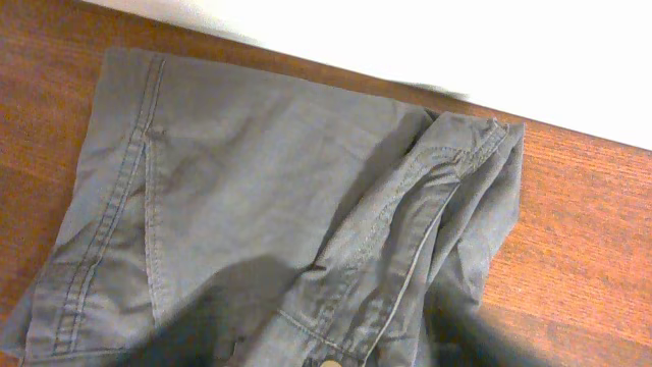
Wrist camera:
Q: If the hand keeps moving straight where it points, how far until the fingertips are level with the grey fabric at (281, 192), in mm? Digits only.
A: 124
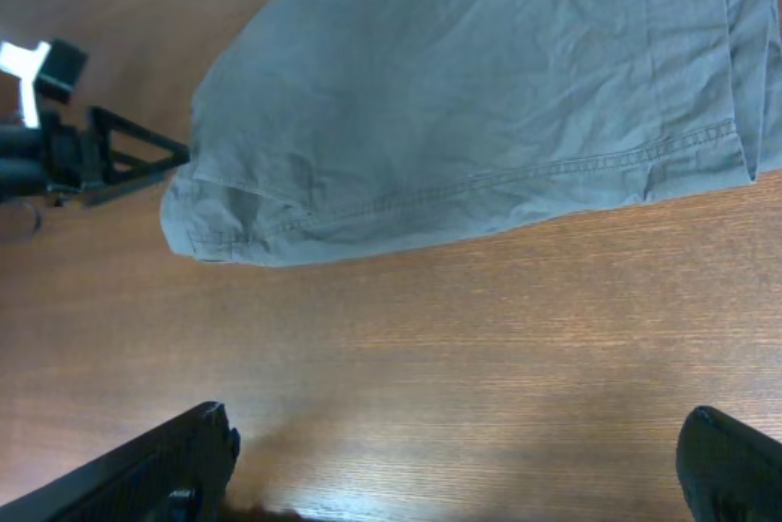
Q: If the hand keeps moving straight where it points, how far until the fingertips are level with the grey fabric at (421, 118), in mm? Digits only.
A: 348
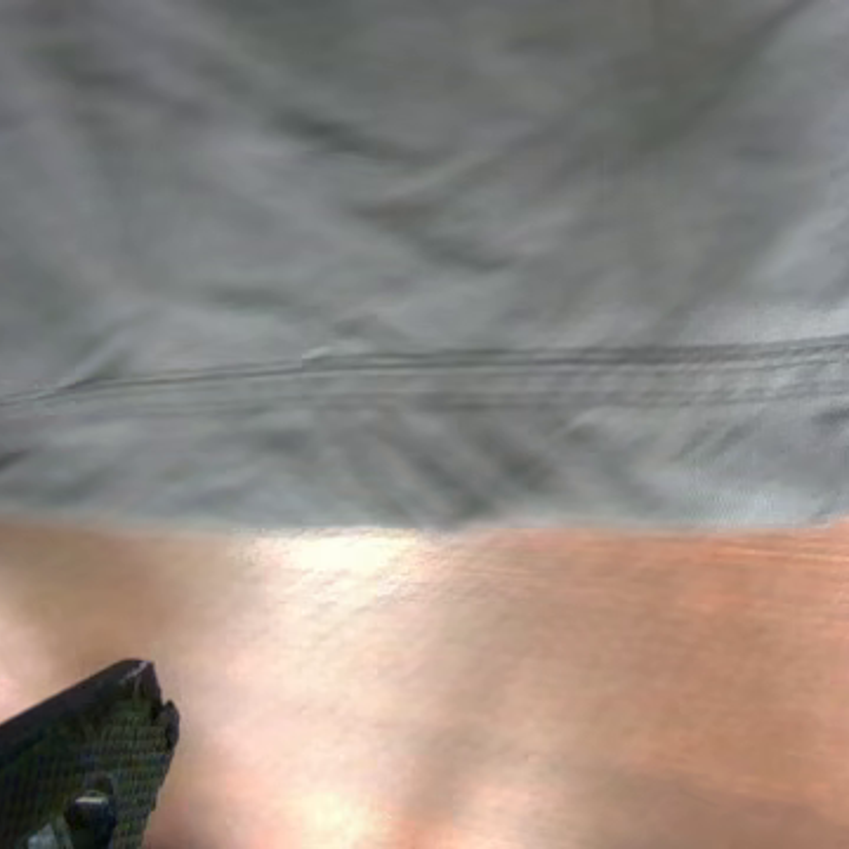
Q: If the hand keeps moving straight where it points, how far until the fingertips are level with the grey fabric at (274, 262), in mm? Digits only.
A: 116
